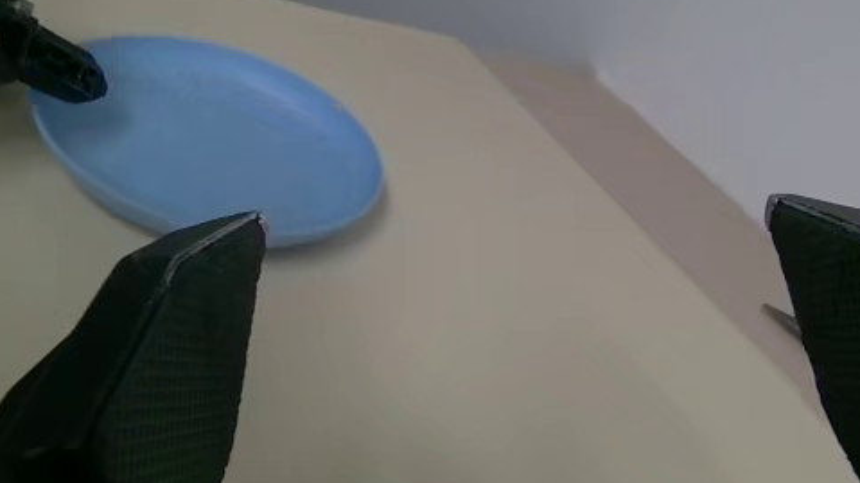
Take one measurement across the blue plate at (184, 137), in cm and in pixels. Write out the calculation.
Real size ≈ 18.8 cm
Edges: (37, 119), (379, 161)
Size in the image = √((379 − 37)² + (161 − 119)²) = 345 px
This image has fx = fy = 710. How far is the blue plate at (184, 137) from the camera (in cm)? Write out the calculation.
Depth = focal length × real size / size in the image = 710 × 18.8 / 345 = 38.7 cm
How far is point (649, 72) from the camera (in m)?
0.781
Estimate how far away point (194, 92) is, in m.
0.433
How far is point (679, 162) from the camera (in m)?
0.714
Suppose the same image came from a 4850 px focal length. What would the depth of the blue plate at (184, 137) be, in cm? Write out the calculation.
Depth = focal length × real size / size in the image = 4850 × 18.8 / 345 = 264.3 cm
